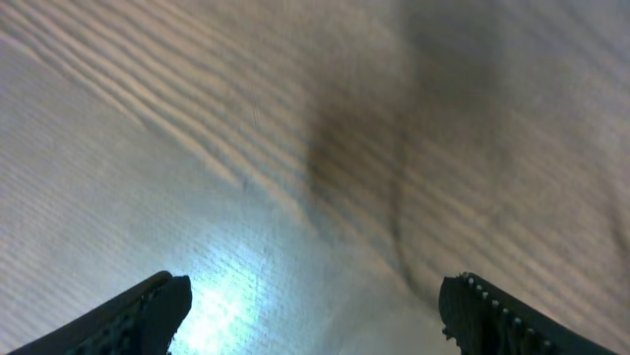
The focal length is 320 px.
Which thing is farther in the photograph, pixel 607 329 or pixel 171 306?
pixel 607 329

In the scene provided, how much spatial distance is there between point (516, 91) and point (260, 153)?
0.582 ft

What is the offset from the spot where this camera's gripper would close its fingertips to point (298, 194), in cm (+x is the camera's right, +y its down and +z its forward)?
(-1.1, -2.3, 11.7)

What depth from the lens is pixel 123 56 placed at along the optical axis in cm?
21.4

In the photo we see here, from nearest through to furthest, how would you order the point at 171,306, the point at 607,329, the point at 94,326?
1. the point at 94,326
2. the point at 171,306
3. the point at 607,329

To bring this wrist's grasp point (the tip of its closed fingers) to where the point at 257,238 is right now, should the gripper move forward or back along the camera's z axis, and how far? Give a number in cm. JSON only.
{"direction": "forward", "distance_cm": 11.6}

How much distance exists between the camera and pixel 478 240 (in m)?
0.211

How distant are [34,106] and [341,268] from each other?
0.763ft

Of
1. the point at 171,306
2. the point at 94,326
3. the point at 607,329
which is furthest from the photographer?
the point at 607,329

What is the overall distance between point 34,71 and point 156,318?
231mm

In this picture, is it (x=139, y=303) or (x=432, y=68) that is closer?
(x=139, y=303)

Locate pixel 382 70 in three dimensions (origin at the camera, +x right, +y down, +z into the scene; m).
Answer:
(0.044, -0.072, 0.214)

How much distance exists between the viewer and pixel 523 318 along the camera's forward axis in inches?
2.58

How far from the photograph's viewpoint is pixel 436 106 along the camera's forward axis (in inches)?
8.42

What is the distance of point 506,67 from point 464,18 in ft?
0.145

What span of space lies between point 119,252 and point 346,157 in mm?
163

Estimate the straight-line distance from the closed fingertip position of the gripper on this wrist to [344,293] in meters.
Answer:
0.124

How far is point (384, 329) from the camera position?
209 millimetres

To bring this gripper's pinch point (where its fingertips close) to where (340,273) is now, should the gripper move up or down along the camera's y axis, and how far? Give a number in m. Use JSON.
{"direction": "down", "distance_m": 0.029}

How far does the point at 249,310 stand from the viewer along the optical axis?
210mm

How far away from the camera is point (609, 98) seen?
0.214m

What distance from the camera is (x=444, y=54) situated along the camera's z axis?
0.705 ft

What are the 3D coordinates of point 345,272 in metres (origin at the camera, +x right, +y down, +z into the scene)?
(0.018, 0.062, 0.210)

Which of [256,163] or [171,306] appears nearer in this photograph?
[171,306]

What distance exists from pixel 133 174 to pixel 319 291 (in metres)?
0.146

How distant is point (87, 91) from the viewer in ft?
0.701

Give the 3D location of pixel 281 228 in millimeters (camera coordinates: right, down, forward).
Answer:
(-24, 33, 211)
